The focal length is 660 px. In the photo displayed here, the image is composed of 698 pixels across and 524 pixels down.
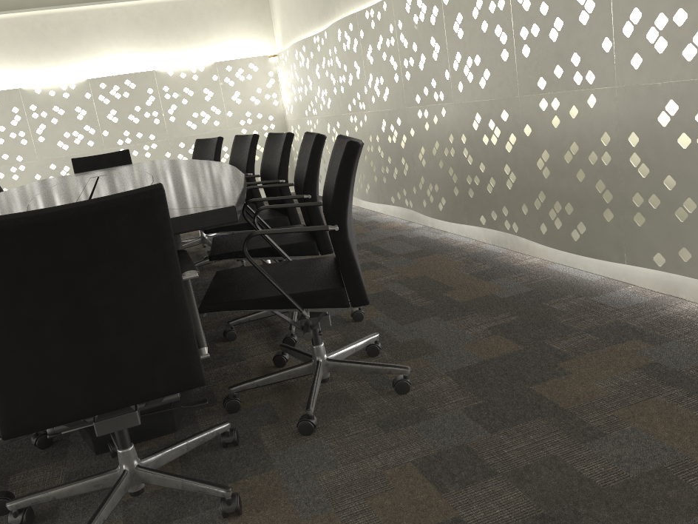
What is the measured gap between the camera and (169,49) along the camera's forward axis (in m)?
6.36

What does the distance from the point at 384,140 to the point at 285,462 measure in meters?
3.05

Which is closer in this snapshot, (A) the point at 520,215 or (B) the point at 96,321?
(B) the point at 96,321

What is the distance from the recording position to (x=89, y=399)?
1342 millimetres

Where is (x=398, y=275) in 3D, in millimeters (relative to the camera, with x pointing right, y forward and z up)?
(239, 3189, -66)

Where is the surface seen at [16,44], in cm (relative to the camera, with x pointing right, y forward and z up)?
(-301, 593, 197)

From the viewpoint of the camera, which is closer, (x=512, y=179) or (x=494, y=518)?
(x=494, y=518)

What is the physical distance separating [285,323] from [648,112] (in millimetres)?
1574

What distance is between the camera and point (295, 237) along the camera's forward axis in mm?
2533

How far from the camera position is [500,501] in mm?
1374

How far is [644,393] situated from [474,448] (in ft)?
1.66

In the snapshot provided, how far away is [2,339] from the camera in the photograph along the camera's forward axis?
50.7 inches

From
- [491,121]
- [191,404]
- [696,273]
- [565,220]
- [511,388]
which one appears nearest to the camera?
[191,404]

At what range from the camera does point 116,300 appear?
4.36 feet

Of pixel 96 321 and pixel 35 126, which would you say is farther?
pixel 35 126

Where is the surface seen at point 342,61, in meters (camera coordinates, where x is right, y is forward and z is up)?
(-0.05, 4.80, 1.46)

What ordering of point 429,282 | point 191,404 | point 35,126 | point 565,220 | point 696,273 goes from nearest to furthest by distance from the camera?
1. point 191,404
2. point 696,273
3. point 565,220
4. point 429,282
5. point 35,126

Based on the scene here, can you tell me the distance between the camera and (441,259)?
3.36 meters

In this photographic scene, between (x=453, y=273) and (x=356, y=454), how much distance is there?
5.13 ft

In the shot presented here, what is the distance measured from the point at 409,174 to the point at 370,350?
6.93 feet

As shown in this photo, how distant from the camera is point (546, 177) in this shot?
2922 millimetres

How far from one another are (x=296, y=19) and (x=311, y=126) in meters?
0.95

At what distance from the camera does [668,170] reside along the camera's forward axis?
2.17 m
